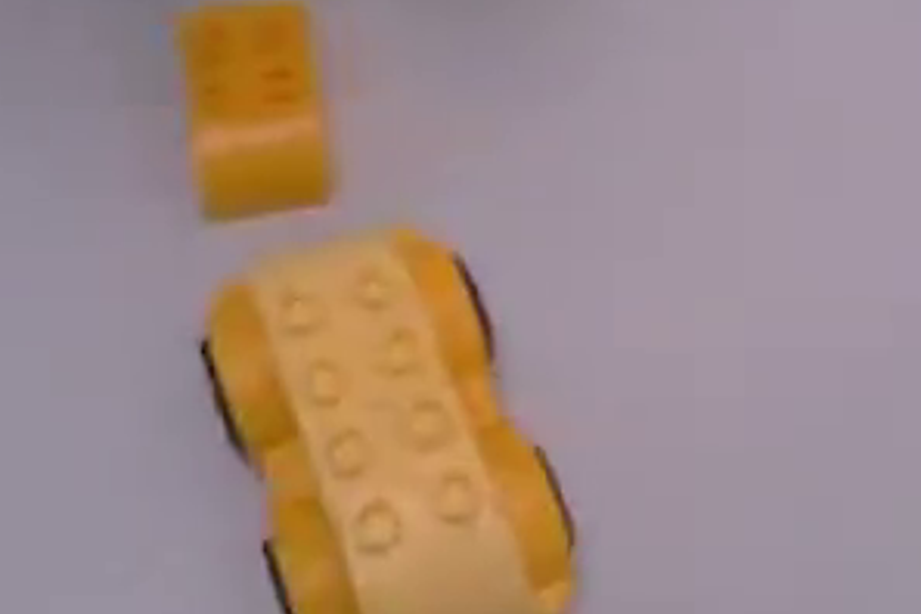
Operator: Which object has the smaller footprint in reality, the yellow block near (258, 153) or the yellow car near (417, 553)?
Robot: the yellow block
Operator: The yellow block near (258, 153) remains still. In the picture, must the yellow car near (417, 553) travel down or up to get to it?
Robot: up
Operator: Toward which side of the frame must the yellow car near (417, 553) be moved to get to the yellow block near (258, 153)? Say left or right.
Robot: left
